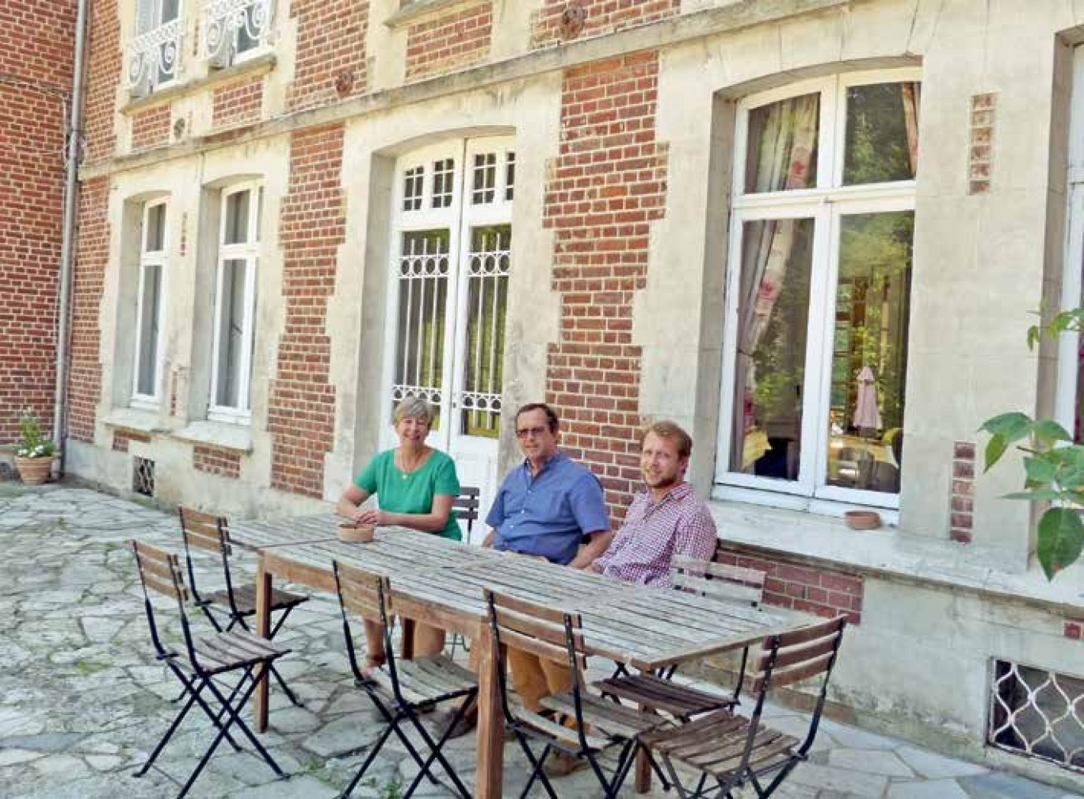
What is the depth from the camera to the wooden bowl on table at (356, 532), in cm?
480.9
